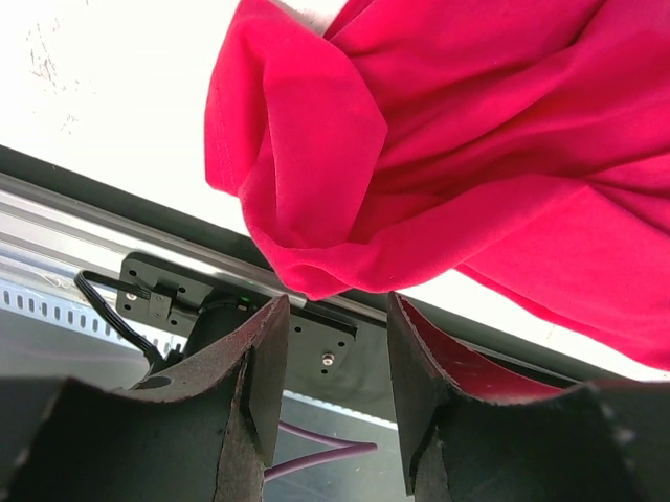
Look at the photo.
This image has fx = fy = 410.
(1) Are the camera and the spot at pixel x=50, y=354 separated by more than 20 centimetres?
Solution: yes
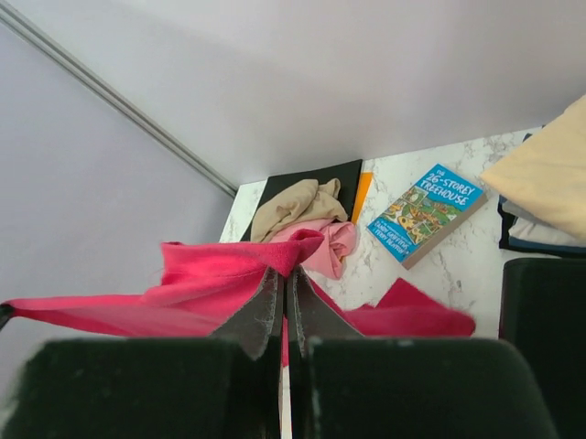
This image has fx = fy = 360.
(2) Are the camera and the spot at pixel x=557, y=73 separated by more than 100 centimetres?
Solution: no
